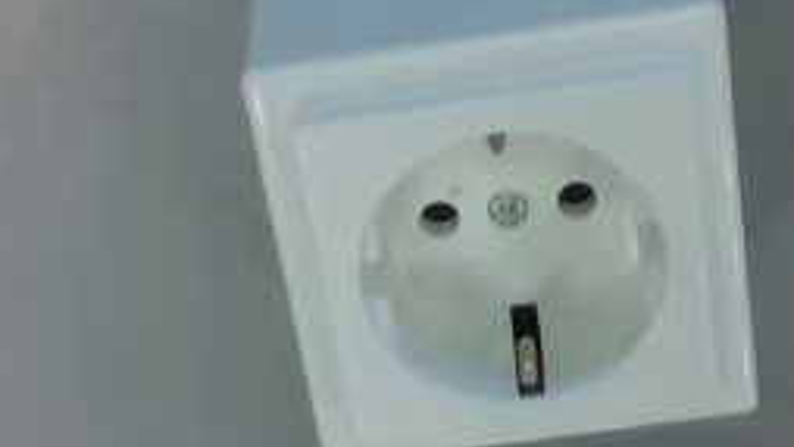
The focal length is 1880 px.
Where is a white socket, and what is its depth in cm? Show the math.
Position in the image: (489, 95)
Edge pixels: (272, 209), (733, 143)
Apparent span = sqrt((733 - 272)^2 + (209 - 143)^2) = 466 px
Physical span ≈ 5.9 cm
Depth = focal length * physical span / apparent span = 1880 * 5.9 / 466 = 23.8 cm
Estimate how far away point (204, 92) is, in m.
0.286
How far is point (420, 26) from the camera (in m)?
0.240
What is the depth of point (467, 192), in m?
0.257
